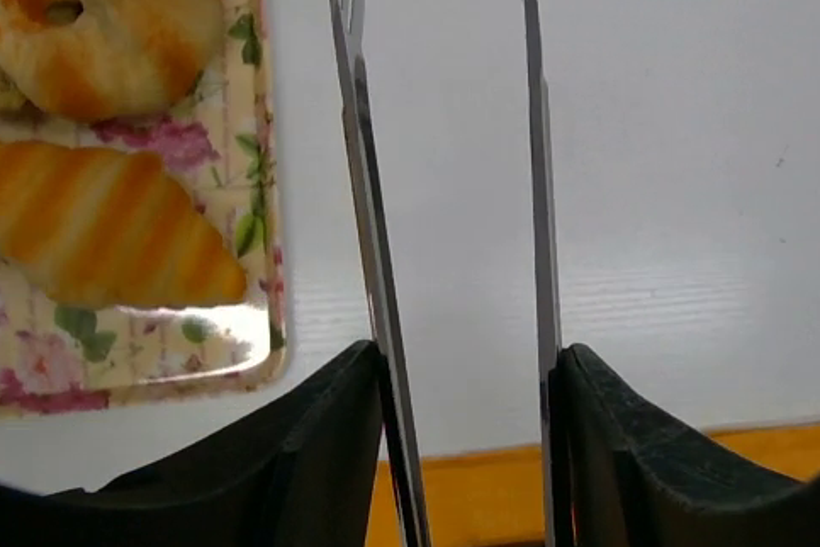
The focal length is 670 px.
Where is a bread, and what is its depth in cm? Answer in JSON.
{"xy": [95, 223], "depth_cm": 30.1}
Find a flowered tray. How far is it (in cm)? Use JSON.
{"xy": [28, 355], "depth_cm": 34.0}
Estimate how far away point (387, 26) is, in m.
0.39
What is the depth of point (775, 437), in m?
0.40
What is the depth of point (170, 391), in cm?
35.0
